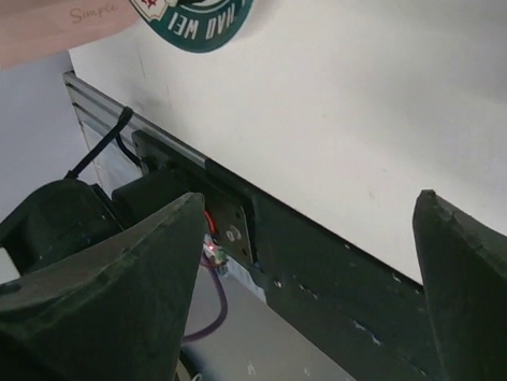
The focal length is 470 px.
The pink mug appears at a camera distance of 29.9 cm.
The sideways correction needed to align the end effector with the pink mug is 17.7 cm left.
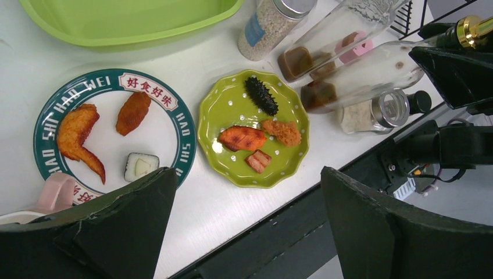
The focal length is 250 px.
The patterned plate at column 163, row 136 appears at a camera distance of 37.5 cm.
The sideways correction needed to align the end effector with the patterned plate at column 163, row 136 is 12.8 cm left.
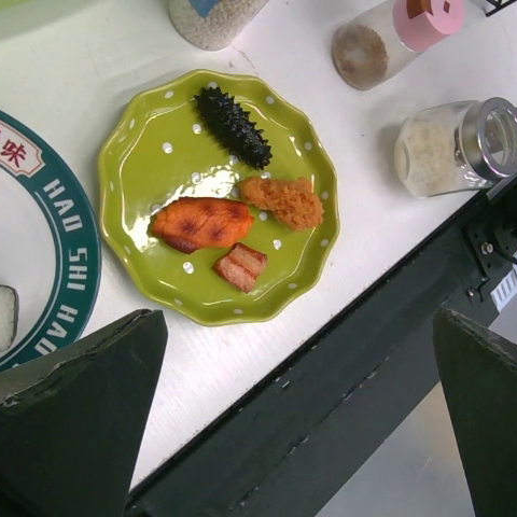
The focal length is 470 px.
The patterned plate at column 17, row 241 appears at a camera distance of 29.9 cm.
The sideways correction needed to align the end effector with the patterned plate at column 17, row 241 is 18.2 cm left.
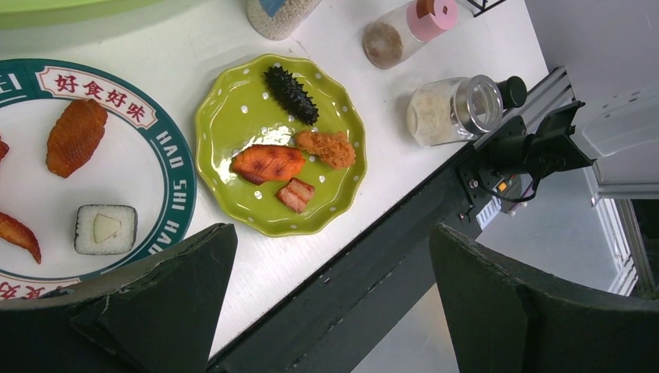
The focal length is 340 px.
The patterned plate at column 243, row 120 appears at a camera distance of 35.1 cm.
The sideways correction needed to align the end effector with the patterned plate at column 243, row 120 is 9.4 cm left.
